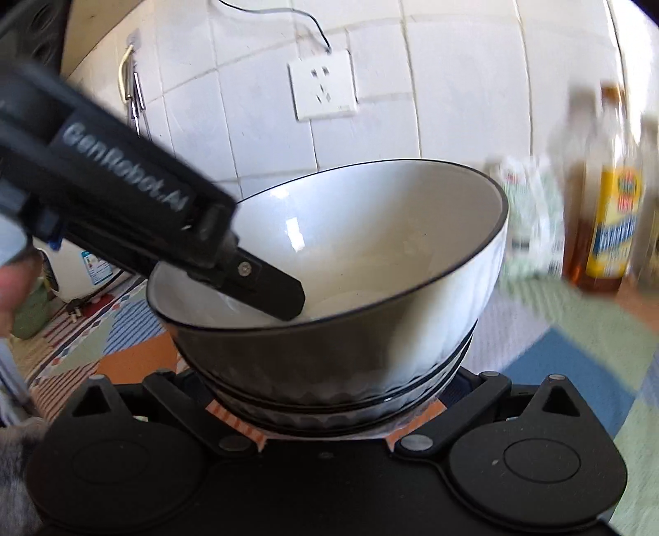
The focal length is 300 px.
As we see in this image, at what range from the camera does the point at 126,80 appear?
0.42 meters

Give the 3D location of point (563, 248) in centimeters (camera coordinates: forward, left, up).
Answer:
(30.0, -30.4, 4.6)

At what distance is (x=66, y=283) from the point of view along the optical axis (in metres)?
0.41

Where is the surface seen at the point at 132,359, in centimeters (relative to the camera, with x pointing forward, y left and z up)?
(30.6, 23.1, -9.0)

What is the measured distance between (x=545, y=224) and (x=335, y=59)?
1.118 feet

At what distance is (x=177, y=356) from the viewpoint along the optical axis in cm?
30.4

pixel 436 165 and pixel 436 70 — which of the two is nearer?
pixel 436 165

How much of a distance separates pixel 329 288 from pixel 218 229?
72mm

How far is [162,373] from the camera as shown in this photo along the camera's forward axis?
8.8cm

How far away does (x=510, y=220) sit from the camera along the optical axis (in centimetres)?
31.0

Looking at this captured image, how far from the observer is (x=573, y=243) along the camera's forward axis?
11.93 inches

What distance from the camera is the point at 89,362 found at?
30.7cm

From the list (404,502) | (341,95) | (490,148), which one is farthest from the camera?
(341,95)

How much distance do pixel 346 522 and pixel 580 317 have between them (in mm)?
359

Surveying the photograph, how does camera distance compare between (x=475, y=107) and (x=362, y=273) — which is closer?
(x=362, y=273)

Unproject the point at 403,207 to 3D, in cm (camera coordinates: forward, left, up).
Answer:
(13.0, -3.5, 3.4)

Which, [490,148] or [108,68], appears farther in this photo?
[108,68]

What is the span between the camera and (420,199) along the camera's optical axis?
123 mm

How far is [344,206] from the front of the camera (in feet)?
0.47

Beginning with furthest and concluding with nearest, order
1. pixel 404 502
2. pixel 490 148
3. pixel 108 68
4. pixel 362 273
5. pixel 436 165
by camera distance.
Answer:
pixel 108 68 > pixel 490 148 > pixel 362 273 > pixel 436 165 > pixel 404 502

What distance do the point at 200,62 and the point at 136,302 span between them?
1.393 feet

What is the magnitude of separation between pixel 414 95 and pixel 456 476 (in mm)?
404

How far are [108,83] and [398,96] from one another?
68.7 cm
